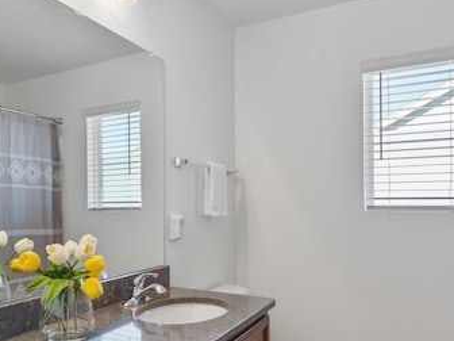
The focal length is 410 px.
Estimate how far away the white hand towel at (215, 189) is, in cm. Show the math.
Endpoints: (215, 162), (215, 217)
True size ≈ 30.8 cm
Apparent size = 217 − 162 = 55 px
Depth = focal length × true size / apparent size = 410 × 30.8 / 55 = 229.6 cm
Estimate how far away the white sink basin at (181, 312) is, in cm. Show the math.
Endpoints: (137, 315), (227, 311)
True size ≈ 38.2 cm
Apparent size = √((227 − 137)² + (315 − 311)²) = 90 px
Depth = focal length × true size / apparent size = 410 × 38.2 / 90 = 174.0 cm
